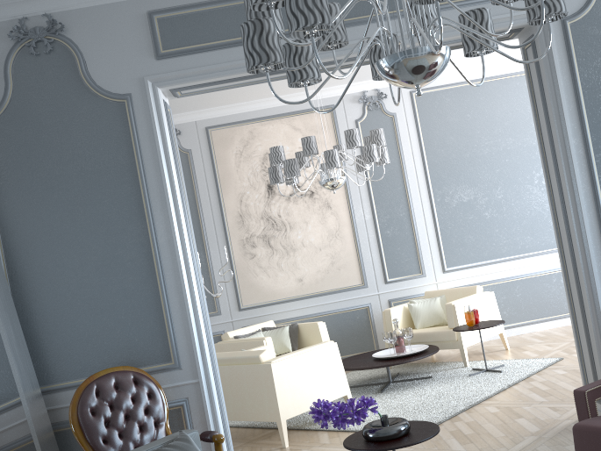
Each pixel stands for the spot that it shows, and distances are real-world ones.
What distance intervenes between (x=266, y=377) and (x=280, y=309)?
2.61 m

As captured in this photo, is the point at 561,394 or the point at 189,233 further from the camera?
the point at 561,394

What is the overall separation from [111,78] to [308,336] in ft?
12.0

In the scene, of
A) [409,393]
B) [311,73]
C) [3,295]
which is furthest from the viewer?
[409,393]

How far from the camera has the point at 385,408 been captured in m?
5.49

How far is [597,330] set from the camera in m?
4.06

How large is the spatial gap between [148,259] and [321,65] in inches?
87.0

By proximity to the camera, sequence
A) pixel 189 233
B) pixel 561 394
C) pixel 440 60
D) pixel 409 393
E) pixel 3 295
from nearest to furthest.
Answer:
pixel 440 60 → pixel 3 295 → pixel 189 233 → pixel 561 394 → pixel 409 393

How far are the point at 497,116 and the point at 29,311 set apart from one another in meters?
5.28

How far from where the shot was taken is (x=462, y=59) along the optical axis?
748 cm

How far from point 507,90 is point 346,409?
212 inches

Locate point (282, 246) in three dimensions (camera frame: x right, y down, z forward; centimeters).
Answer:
(-18, 20, 768)

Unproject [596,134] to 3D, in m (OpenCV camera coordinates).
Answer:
(1.56, -0.48, 4.09)

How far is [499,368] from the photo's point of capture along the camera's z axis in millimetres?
6135

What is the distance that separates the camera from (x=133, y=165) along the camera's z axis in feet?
13.2

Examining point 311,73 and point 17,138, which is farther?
point 17,138

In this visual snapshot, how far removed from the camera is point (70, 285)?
4.01 metres

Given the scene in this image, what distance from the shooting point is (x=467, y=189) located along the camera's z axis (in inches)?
304

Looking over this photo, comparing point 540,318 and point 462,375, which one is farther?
point 540,318

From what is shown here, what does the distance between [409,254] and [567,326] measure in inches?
67.7

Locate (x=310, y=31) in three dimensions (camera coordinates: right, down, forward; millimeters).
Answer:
(25, -508, 2045)

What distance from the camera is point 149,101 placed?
13.2ft

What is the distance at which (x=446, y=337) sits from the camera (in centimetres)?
657
